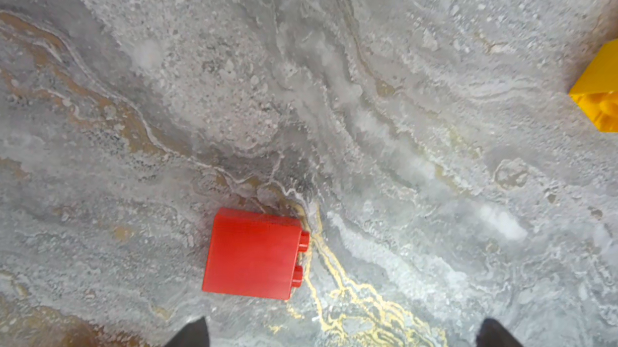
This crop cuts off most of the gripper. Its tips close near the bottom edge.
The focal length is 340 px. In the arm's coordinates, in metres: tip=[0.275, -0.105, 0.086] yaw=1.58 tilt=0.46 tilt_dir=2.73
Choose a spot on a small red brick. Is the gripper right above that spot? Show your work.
Small red brick: pixel (253, 259)
Spot straight below the gripper: (308, 245)
Error right in the image ≈ -0.026 m
Error up in the image ≈ 0.001 m
Image right, in the arm's axes = (cos(yaw), sin(yaw)) = (cos(1.58), sin(1.58)) = (-0.009, 1.000)
Image up, in the arm's axes = (-sin(yaw), cos(yaw)) = (-1.000, -0.009)
Move = error right × image right + error up × image up = -0.026 × (-0.009, 1.000) + 0.001 × (-1.000, -0.009) = (-0.001, -0.026) m
Goal = tip + move = (0.275, -0.105) + (-0.001, -0.026) = (0.274, -0.131) m
Distance to move = √((-0.001)² + (-0.026)²) = 0.026 m
Lined up (within 0.02 m)? 0.026 ≥ 0.02, so no
